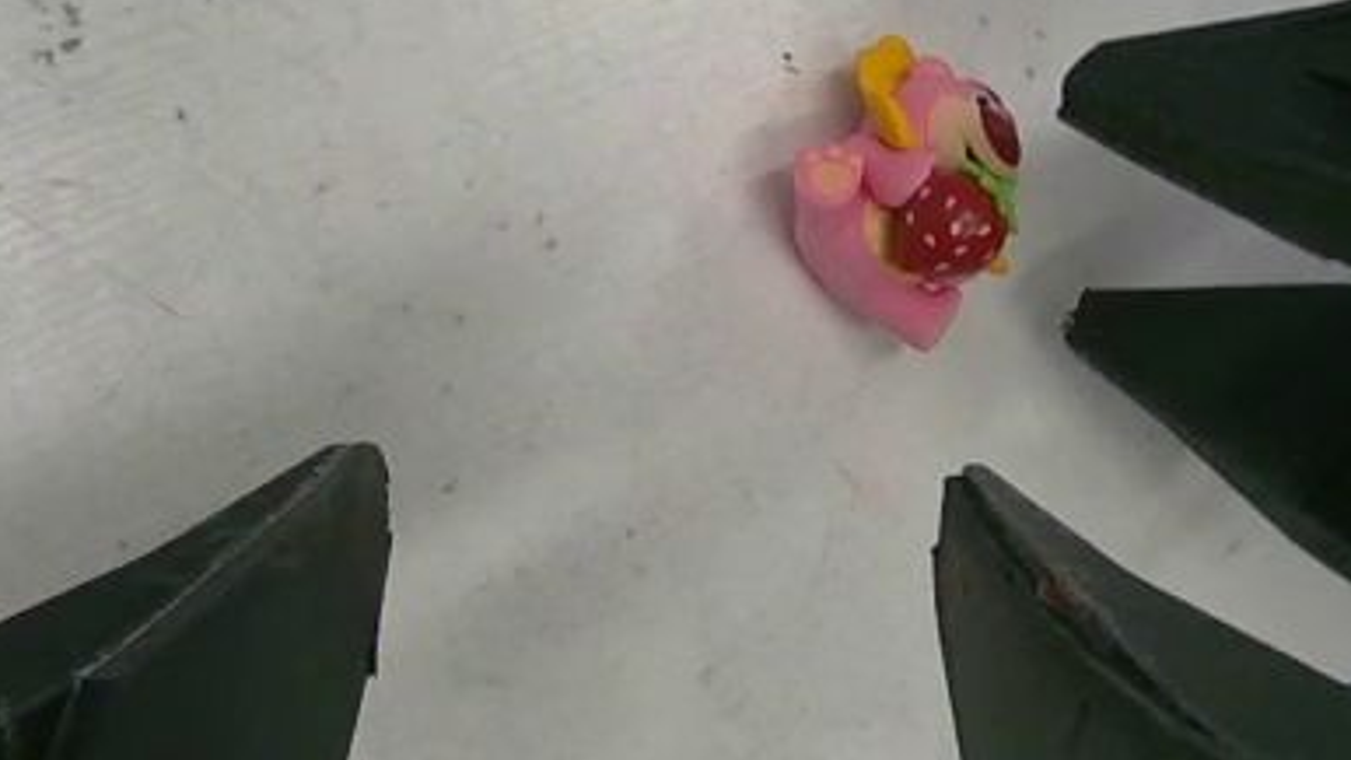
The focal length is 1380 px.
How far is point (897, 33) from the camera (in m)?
0.310
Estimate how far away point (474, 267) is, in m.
0.259
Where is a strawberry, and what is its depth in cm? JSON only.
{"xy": [946, 229], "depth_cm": 26.5}
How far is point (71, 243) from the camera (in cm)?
22.6
